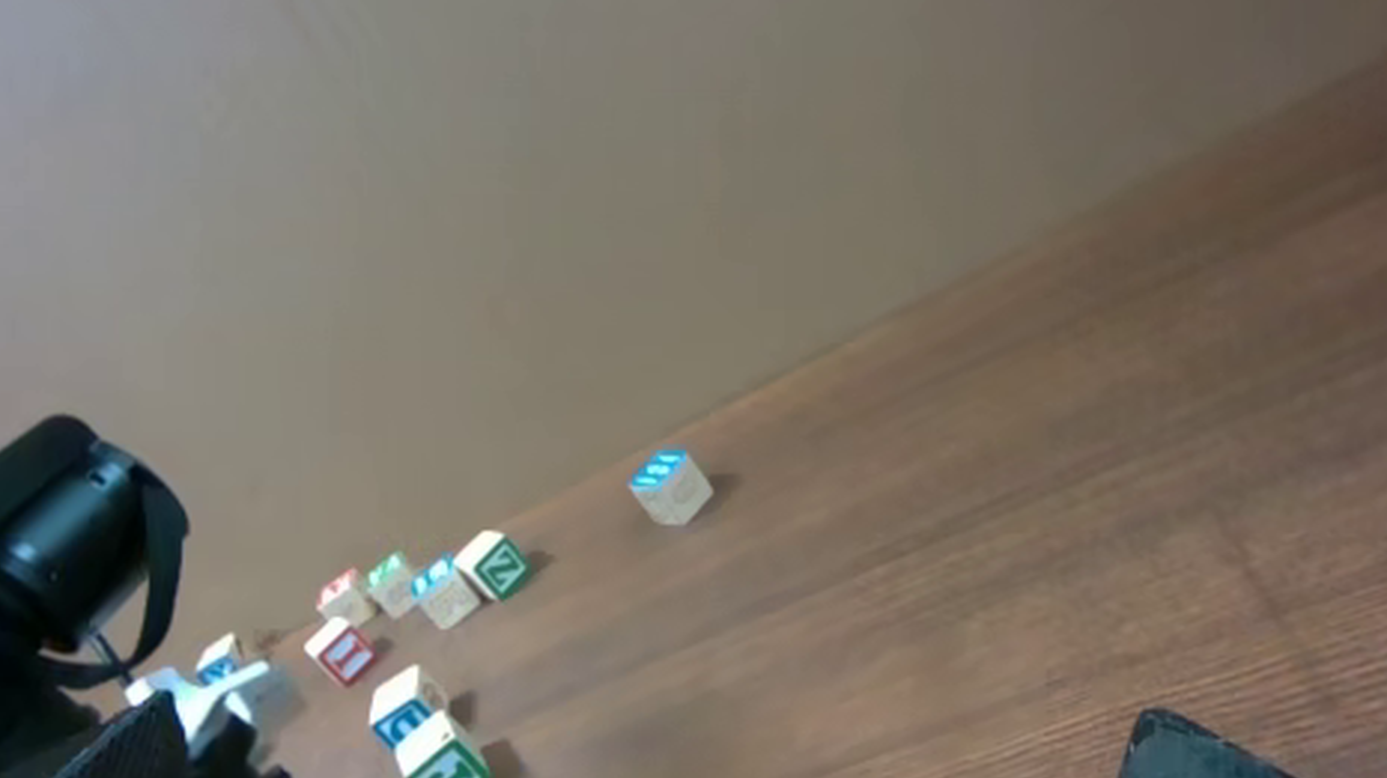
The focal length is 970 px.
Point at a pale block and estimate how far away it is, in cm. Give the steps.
Location: (407, 699)
Endpoints: (373, 726), (434, 683)
Size in the image = √((434 − 373)² + (726 − 683)²) = 75 px
Physical size ≈ 3.6 cm
Distance from the camera = focal length × physical size ÷ size in the image = 970 × 3.6 ÷ 75 = 46.6 cm
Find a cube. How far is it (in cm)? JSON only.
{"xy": [439, 761], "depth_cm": 43.8}
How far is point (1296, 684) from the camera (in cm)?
26.8
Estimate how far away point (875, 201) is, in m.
0.58
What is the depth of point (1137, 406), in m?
0.41
